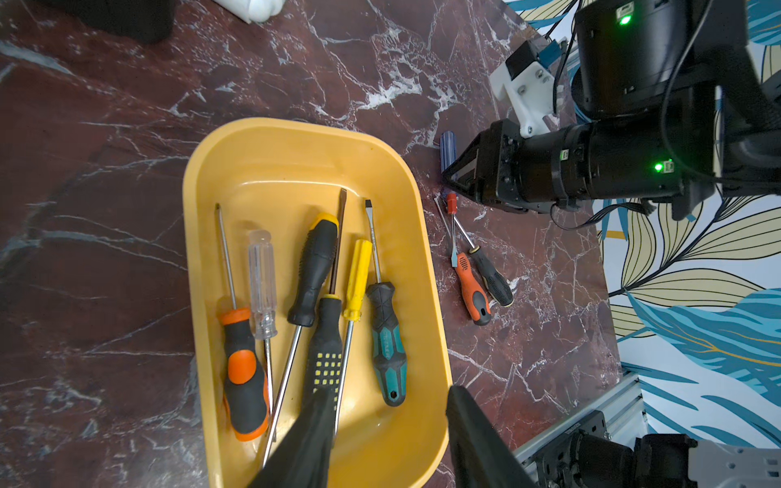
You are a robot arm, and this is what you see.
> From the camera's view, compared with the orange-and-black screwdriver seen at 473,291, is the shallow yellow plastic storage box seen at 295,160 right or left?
left
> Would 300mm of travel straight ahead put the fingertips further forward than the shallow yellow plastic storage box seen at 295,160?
yes
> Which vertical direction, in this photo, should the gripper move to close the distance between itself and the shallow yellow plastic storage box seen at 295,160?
up
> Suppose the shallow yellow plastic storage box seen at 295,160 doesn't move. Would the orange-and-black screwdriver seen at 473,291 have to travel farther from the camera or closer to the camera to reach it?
closer
